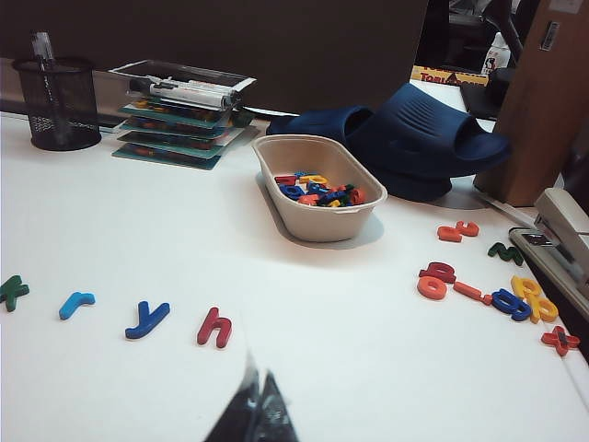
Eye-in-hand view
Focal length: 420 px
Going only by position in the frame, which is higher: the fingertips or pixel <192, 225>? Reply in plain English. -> Pixel <192, 225> is higher in the frame.
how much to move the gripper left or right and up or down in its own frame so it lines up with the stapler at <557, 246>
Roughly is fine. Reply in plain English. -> It's 25 cm to the right and 15 cm down.
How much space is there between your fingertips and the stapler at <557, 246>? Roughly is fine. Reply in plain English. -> Distance is 41 cm.
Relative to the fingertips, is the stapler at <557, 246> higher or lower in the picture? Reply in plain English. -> In the picture, the stapler at <557, 246> appears higher than the fingertips.
